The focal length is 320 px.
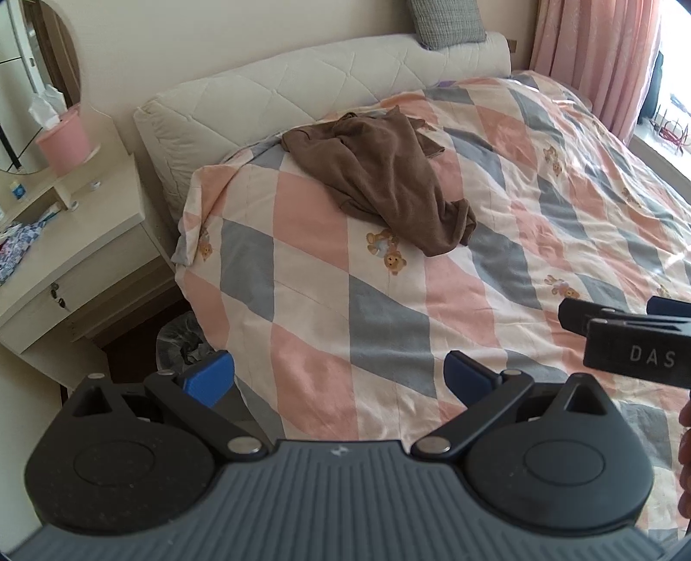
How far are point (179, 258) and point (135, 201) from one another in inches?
7.09

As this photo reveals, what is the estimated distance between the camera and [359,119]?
23.76 inches

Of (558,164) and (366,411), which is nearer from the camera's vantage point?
(366,411)

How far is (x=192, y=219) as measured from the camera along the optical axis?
599 mm

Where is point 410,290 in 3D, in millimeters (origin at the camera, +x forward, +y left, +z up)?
(494, -109, -22)

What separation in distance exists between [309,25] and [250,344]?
0.947m

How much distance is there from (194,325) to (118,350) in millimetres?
458

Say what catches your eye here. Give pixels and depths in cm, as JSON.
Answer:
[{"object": "headboard", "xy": [302, 91], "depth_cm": 76.1}]

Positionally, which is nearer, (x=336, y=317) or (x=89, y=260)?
(x=336, y=317)

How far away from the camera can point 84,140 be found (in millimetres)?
582

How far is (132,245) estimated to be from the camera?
62.7 cm

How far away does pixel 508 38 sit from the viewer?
1.224 m

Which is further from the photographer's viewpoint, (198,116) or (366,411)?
(198,116)

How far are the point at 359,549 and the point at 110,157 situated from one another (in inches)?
40.53

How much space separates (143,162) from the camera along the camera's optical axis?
0.798 m

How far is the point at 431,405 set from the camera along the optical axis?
0.427 m

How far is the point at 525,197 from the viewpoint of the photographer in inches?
25.29

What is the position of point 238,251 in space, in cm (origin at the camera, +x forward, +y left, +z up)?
(55.0, 17.7, 4.3)
